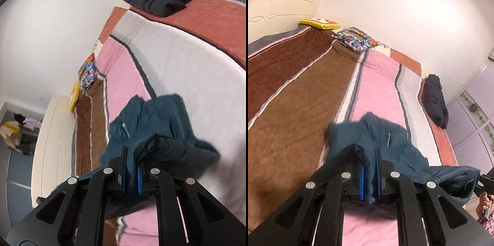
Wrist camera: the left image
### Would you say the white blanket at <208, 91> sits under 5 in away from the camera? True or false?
false

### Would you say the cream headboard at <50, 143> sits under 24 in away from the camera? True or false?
false

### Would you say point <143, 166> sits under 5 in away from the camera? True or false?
true

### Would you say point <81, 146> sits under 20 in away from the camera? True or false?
false

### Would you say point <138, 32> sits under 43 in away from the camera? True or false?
true

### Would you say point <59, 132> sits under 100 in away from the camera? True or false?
true

